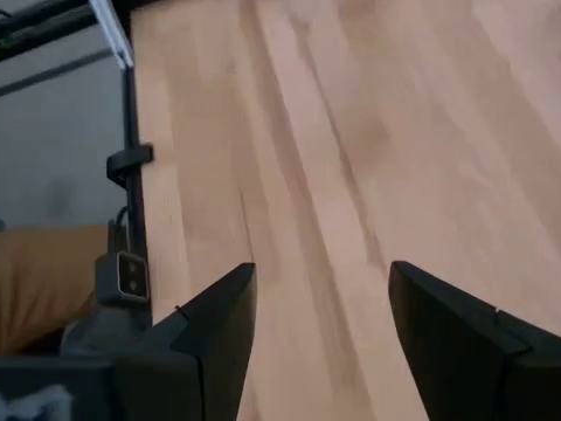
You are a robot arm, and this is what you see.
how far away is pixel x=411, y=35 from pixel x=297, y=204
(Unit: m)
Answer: Roughly 0.240 metres in a straight line.
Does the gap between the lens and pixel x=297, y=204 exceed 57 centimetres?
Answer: No.
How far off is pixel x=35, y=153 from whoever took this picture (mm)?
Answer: About 1612 millimetres.
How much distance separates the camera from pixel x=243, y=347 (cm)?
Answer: About 8.7 centimetres.
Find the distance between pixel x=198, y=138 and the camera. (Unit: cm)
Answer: 44.6 centimetres or so.
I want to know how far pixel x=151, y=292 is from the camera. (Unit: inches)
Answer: Pixel x=151, y=292 sits about 15.2 inches away.
